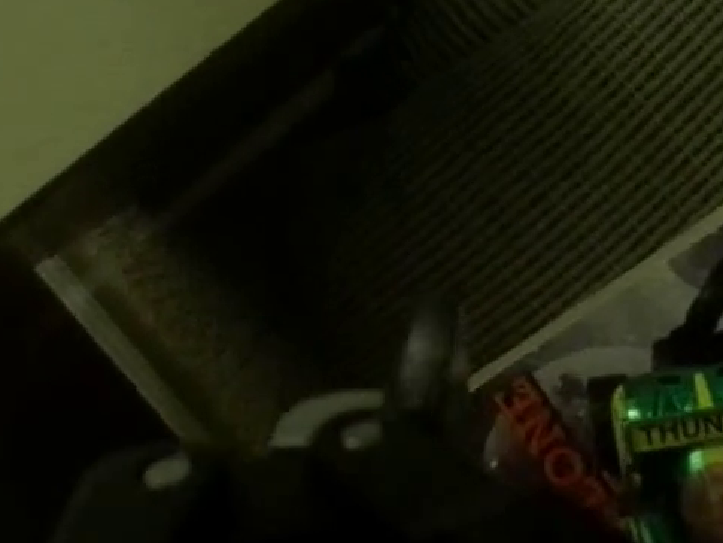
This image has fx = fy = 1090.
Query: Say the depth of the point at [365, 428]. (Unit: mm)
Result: 119 mm or so.
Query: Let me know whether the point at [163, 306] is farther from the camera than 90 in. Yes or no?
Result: no
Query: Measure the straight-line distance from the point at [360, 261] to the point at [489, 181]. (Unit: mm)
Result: About 59 mm.
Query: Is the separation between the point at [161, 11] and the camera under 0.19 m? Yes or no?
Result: no
